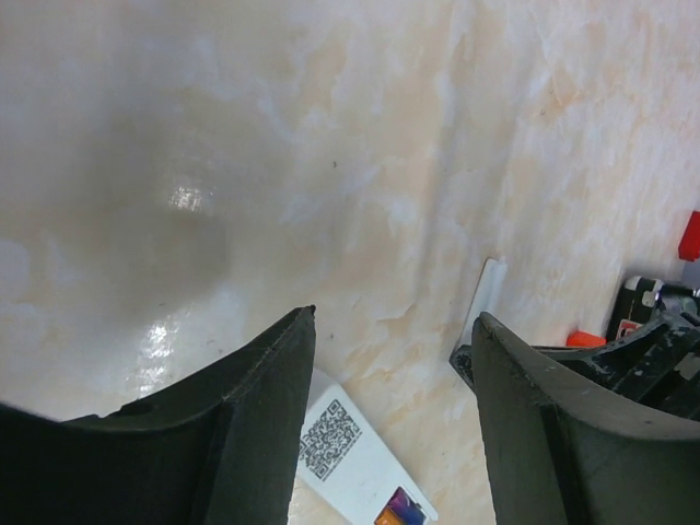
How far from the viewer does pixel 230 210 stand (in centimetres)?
15.9

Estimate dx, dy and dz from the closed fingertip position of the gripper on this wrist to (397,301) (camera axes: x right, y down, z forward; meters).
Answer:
(0.011, -0.001, 0.080)

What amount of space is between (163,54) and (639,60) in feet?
1.249

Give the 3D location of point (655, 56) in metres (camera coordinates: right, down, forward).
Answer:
(0.264, -0.179, 0.384)

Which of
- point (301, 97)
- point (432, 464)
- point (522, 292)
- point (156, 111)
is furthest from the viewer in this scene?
point (522, 292)

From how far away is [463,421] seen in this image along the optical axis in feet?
1.006

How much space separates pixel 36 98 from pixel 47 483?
0.353 ft

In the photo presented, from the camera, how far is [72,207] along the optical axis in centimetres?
12.9

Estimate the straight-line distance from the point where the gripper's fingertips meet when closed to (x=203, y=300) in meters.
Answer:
0.062

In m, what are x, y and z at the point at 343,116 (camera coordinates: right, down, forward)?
(-0.002, -0.056, 0.180)

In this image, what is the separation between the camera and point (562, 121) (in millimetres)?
299

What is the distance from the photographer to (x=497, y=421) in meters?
0.108

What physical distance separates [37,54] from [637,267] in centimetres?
54.8

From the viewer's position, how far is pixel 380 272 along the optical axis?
21.6 centimetres

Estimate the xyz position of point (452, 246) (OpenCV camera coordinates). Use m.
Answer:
(0.055, -0.008, 0.248)

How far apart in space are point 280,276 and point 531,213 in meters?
0.191

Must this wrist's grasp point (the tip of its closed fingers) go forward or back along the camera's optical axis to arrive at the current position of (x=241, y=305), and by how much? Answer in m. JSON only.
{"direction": "forward", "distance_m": 0.023}

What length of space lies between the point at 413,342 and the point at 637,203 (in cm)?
33.4

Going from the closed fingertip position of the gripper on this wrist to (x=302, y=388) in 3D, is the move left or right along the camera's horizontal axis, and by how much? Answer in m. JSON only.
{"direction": "left", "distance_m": 0.025}

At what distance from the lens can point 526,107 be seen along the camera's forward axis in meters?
0.264

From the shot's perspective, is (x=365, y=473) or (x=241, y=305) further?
(x=365, y=473)

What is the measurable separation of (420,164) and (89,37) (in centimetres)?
13.6

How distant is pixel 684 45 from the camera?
0.428 metres

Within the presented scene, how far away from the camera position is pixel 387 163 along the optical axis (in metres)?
0.201

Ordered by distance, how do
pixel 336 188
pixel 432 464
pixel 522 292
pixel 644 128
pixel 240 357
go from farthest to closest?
pixel 644 128 > pixel 522 292 > pixel 432 464 > pixel 336 188 > pixel 240 357

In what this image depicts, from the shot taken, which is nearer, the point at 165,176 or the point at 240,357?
the point at 240,357

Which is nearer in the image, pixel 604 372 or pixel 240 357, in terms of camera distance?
pixel 240 357
